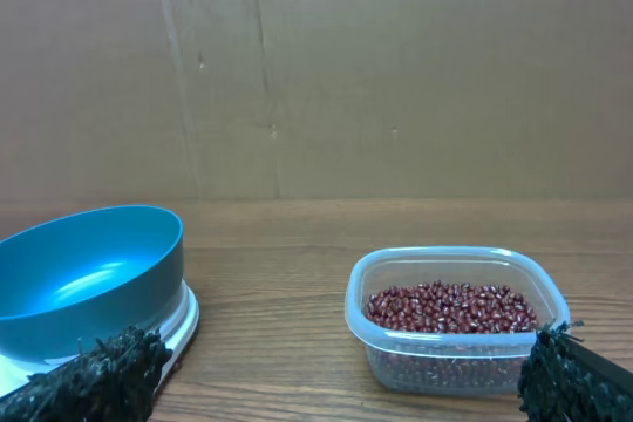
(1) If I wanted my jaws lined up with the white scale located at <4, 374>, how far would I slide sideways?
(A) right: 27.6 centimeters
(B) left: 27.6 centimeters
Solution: B
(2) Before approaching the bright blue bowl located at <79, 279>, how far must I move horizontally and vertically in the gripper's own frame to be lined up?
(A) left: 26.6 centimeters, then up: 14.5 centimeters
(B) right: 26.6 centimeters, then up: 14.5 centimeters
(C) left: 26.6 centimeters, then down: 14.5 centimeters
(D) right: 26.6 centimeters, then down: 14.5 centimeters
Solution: C
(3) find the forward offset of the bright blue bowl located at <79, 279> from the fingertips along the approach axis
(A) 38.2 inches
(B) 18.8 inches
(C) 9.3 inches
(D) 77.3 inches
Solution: C
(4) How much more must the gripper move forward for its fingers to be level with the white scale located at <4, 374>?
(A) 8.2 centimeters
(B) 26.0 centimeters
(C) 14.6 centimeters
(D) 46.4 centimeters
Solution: C
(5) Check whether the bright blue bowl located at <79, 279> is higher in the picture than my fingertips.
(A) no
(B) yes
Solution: B
